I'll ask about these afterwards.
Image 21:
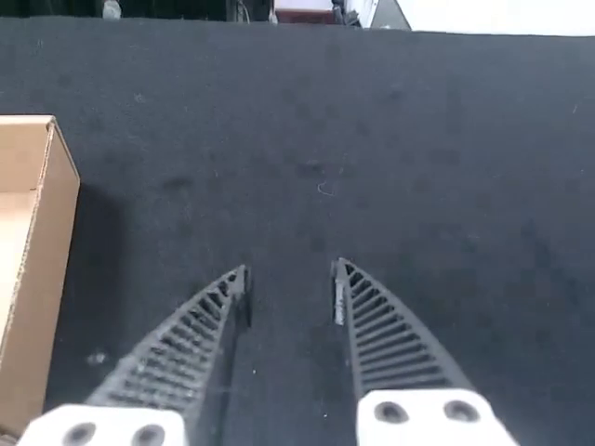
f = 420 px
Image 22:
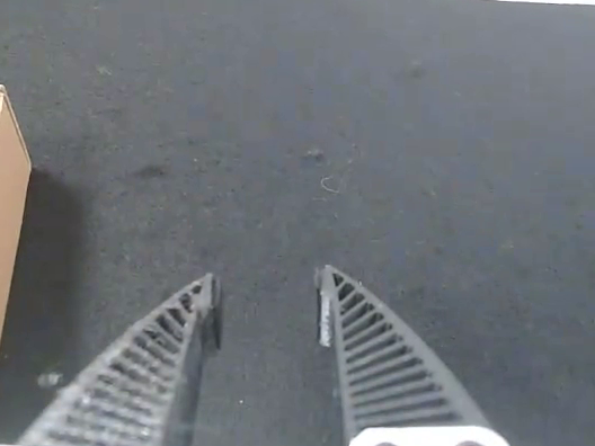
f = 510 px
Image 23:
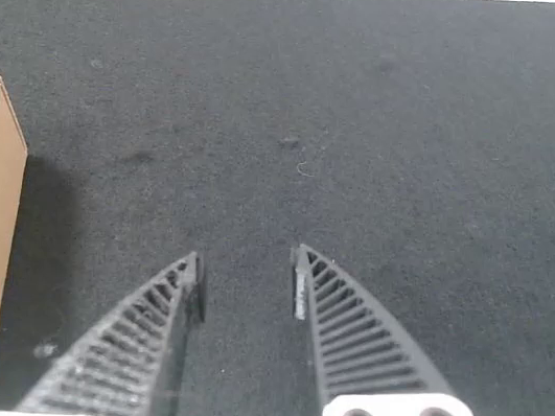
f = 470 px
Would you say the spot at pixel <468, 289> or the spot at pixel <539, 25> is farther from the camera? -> spot at pixel <539, 25>
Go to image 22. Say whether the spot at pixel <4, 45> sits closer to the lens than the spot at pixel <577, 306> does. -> No.
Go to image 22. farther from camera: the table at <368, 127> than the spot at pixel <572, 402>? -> Yes.
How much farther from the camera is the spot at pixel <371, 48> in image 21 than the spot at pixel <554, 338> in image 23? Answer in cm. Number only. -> 13.8
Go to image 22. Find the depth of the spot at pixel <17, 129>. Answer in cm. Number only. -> 22.3
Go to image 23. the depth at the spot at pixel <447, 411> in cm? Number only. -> 7.6
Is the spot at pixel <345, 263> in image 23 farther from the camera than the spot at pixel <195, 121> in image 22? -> No.
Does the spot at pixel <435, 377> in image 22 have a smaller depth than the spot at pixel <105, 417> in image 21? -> No.
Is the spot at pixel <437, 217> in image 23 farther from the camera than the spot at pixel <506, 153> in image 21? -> No.
